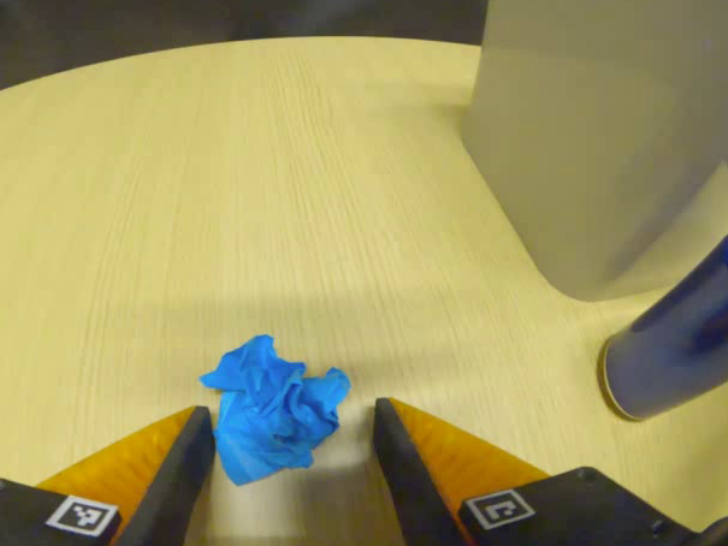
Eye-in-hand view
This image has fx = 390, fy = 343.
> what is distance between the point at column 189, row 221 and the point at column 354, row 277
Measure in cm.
Straight line: 10.7 centimetres.
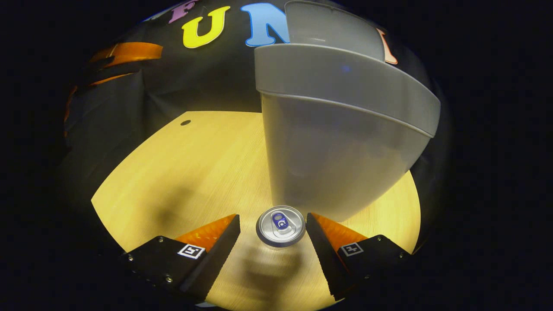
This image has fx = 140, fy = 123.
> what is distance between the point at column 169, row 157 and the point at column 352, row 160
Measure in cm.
Straight line: 46.6 centimetres.
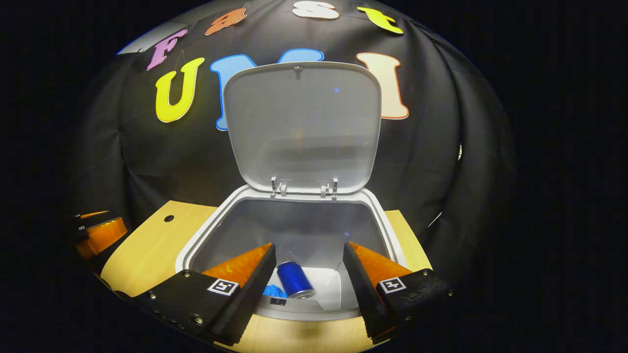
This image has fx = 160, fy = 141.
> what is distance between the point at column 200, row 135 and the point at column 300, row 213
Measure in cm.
Straight line: 45.5 centimetres.
